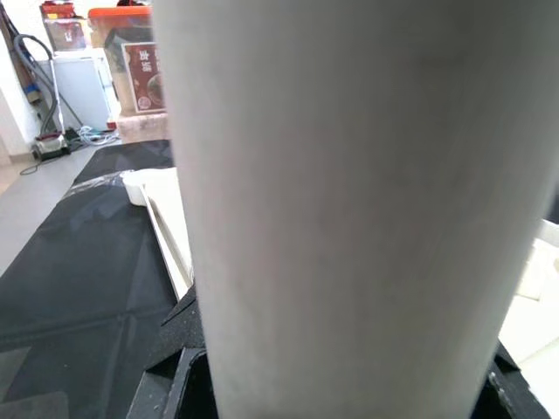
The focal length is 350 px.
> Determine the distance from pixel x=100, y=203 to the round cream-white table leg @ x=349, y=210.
~508 millimetres
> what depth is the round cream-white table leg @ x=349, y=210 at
45 millimetres from the camera.
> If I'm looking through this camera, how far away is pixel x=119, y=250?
Estimated at 383 millimetres.
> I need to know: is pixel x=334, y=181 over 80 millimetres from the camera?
no
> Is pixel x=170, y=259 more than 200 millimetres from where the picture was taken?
yes
